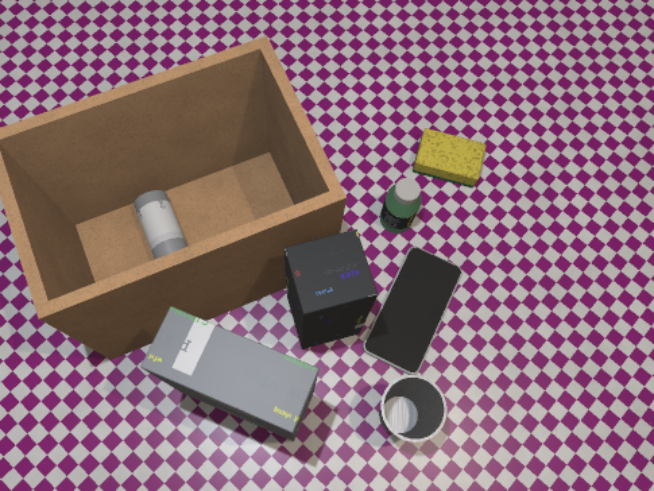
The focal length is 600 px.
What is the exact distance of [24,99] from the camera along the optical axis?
33.46 inches

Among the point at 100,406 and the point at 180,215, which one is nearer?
the point at 100,406

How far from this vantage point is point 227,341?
21.16 inches

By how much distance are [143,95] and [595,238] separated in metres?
0.598

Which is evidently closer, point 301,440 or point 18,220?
point 18,220

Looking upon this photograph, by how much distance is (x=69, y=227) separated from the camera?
2.440 ft

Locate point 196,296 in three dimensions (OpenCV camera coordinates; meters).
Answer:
(-0.142, 0.055, 0.650)

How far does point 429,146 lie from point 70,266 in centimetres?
47.7

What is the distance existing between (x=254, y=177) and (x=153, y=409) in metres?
0.328

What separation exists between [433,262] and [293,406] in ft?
1.099

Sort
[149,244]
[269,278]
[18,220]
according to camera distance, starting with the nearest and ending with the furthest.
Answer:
[18,220]
[269,278]
[149,244]

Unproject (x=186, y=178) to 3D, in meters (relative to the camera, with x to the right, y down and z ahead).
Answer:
(-0.187, -0.089, 0.803)

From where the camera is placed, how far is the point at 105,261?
0.771 meters

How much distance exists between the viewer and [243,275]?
25.84 inches

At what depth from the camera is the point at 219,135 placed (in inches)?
29.29

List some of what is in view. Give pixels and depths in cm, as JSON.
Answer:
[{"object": "sponge", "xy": [449, 158], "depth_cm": 81.5}, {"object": "cup", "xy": [413, 409], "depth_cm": 72.4}, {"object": "box", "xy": [232, 372], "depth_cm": 52.8}]

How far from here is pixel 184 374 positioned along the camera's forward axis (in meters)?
0.526

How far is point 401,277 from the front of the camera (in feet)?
2.547
